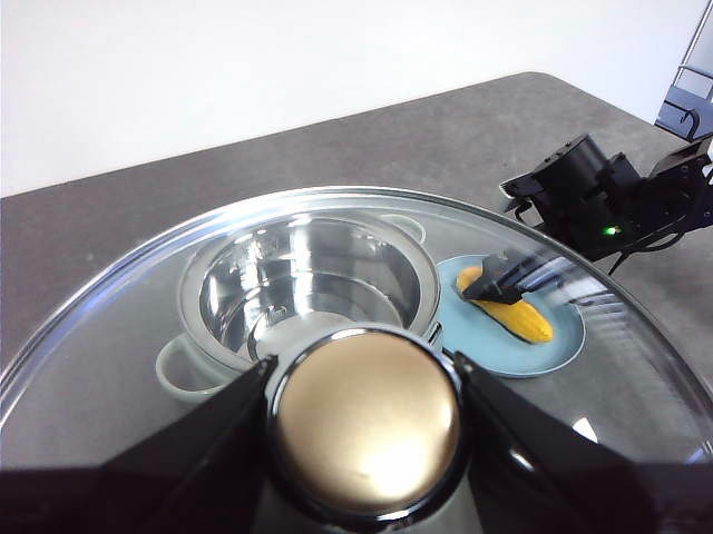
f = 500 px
Question: Is point [127, 141] nearer the camera than the plate near [490, 346], or is it the reverse?
Answer: plate near [490, 346]

Question: Find the distance between the corn near [513, 315] and the camera. In inches, please. Digits only.
Answer: 23.0

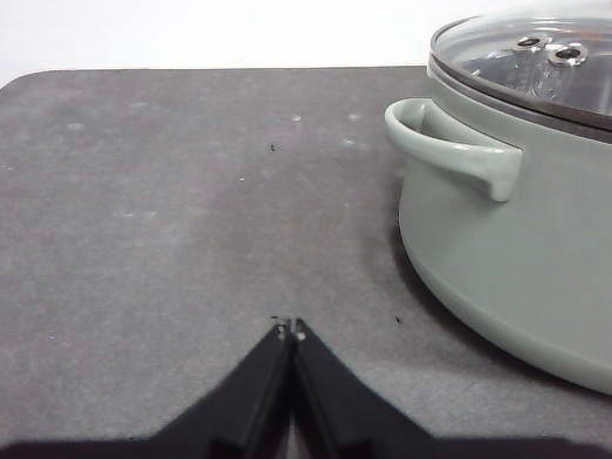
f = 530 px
Question: Is the bare tabletop near [142, 217] nearer the camera than point [549, 103], or is it the reverse?
Answer: point [549, 103]

Question: Find the distance between point [555, 186] and the camera. In inches, please. Digits only.
Answer: 8.9

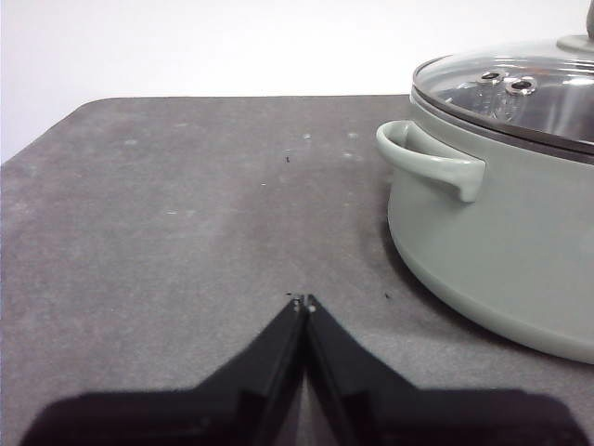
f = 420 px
Question: Is the steamer near [501, 252] nearer the camera than the bare dark counter near [187, 233], or is it the reverse?
Answer: steamer

Question: Find the distance between point [51, 28] and the camera. In inches, please. Digits only.
Answer: 27.0

